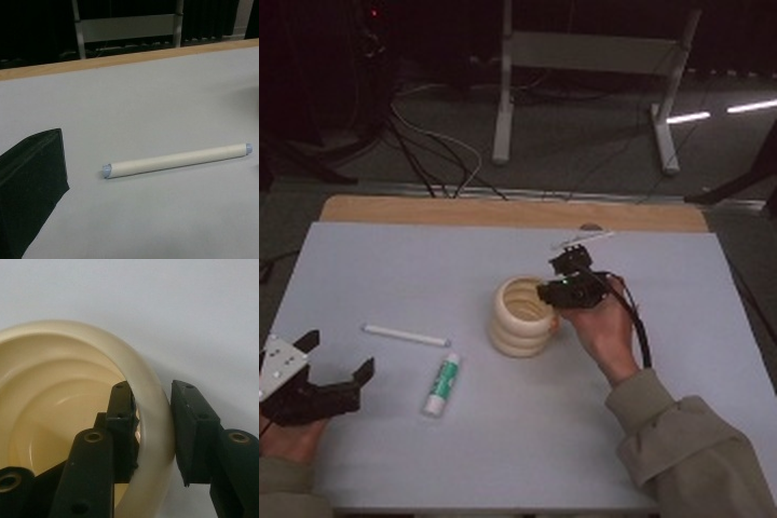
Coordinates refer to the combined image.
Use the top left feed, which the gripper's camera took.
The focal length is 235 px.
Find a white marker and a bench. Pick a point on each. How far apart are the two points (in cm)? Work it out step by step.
White marker: pixel (179, 159), depth ≈ 22.3 cm
Bench: pixel (143, 97), depth ≈ 32.6 cm
Offset across the image ≈ 8.2 cm
Depth offset = 32.6 - 22.3 = 10.3 cm
Total distance = sqrt(offset across the image^2 + depth offset^2) = sqrt(8.2^2 + 10.3^2) = 13.2 cm
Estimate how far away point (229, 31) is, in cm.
235.3
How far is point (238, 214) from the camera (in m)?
0.186
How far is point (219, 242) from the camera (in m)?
0.168
